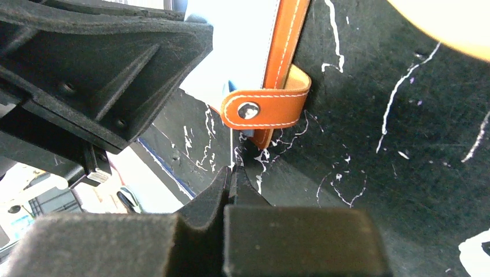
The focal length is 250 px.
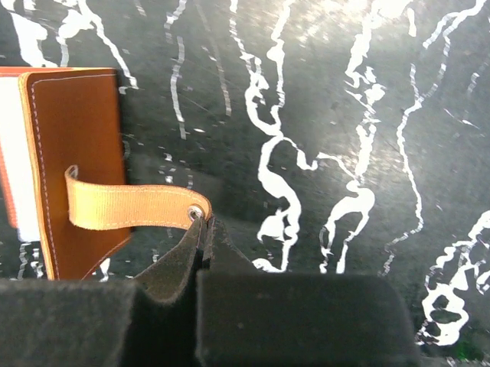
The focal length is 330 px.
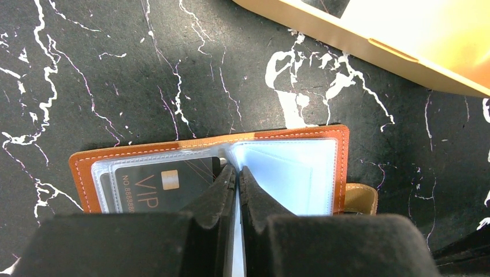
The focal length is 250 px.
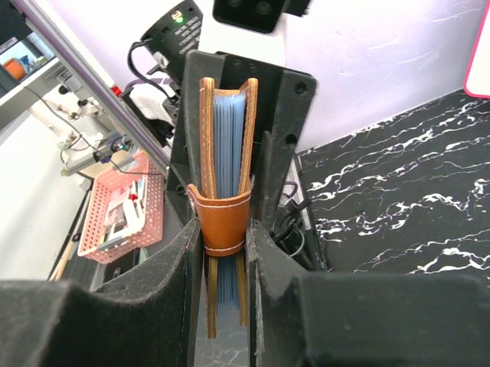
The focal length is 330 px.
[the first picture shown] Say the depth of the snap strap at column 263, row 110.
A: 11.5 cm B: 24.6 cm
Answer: A
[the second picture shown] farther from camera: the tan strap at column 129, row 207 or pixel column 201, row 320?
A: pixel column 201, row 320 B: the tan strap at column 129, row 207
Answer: B
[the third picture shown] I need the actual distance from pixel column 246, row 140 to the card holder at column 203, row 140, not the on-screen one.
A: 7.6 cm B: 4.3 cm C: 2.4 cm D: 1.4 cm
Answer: C
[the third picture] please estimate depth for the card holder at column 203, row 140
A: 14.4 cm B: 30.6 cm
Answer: A
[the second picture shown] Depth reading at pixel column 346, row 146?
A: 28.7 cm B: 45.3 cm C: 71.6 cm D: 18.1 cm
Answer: D
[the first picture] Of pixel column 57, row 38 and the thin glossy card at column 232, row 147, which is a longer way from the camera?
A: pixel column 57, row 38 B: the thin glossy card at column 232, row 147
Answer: B
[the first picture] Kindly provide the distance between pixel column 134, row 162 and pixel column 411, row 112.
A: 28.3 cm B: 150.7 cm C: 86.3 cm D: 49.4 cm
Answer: D
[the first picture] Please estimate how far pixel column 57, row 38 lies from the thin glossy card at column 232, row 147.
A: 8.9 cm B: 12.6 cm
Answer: B
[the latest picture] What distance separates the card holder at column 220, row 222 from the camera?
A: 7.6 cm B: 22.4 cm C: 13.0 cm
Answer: C
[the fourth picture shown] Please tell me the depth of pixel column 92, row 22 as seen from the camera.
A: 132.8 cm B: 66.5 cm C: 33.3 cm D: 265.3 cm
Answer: B
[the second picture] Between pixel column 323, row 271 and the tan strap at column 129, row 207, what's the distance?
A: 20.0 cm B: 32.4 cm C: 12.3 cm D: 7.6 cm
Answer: C
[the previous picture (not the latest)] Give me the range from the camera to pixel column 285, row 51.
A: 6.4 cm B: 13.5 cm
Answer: B
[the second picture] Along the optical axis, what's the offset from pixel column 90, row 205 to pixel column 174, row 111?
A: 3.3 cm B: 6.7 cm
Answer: A
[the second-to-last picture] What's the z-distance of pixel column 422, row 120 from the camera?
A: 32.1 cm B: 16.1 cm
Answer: B
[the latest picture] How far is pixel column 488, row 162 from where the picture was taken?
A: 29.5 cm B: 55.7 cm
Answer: B
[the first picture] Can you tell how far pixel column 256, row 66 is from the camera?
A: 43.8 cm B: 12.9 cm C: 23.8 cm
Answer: B
